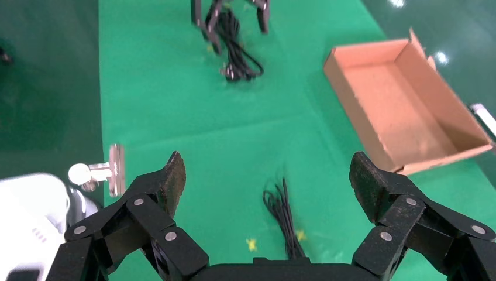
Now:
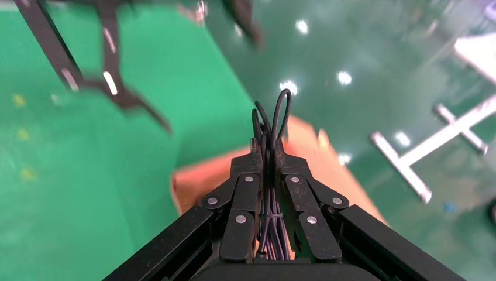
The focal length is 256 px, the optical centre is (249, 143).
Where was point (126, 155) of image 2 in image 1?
[300, 44]
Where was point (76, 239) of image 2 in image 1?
[278, 81]
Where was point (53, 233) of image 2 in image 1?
[266, 75]
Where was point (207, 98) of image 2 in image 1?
[351, 19]
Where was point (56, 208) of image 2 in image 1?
[265, 63]
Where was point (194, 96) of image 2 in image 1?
[341, 16]
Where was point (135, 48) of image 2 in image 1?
out of view
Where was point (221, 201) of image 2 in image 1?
on the gripper
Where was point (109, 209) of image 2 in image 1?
[294, 71]
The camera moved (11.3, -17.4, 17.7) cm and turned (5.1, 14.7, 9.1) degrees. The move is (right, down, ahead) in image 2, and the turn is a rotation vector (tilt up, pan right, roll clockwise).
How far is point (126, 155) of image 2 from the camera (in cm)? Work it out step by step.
Same point in image 1: (300, 44)
Lens distortion: small
With the camera's turn undone = (300, 44) rotated by (-5.1, -14.7, -9.1) degrees = (220, 69)
Disparity in x = 220 − 126 = 94 px
Pixels from centre = 220 − 249 = -29 px
Depth = (focal length × move right − pixels from centre × move ahead) / disparity = (256 × 11.3 − (-29) × 17.7) / 94 = (2892.8 − (-513.3)) / 94 = 3406.1 / 94 = 36.2 cm
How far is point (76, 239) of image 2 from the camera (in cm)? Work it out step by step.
Same point in image 1: (278, 81)
Lens distortion: small
With the camera's turn undone = (278, 81) rotated by (-5.1, -14.7, -9.1) degrees = (204, 106)
Disparity in y = 106 − 239 = -133 px
Pixels from centre = 106 − 143 = -37 px
Depth = (focal length × move down − pixels from centre × move ahead) / disparity = (256 × (-17.4) − (-37) × 17.7) / (-133) = (-4454.4 − (-654.9)) / (-133) = -3799.5 / (-133) = 28.6 cm
